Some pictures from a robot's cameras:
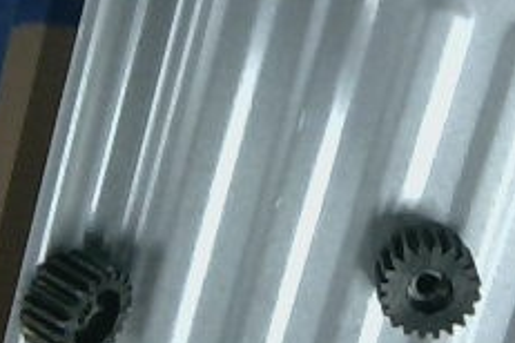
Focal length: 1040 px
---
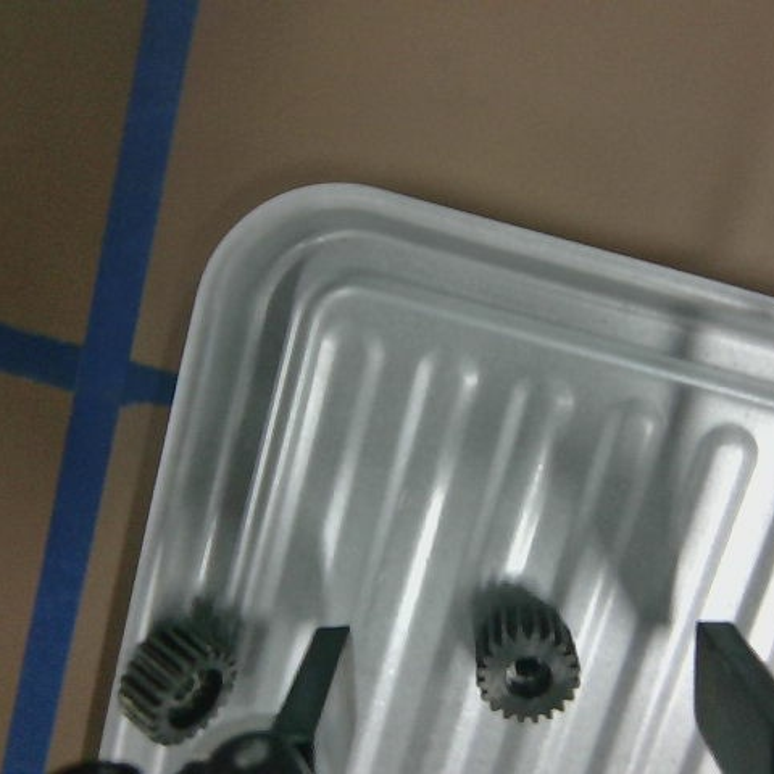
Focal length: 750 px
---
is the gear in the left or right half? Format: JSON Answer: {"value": "right"}
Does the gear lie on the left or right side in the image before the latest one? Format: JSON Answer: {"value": "right"}
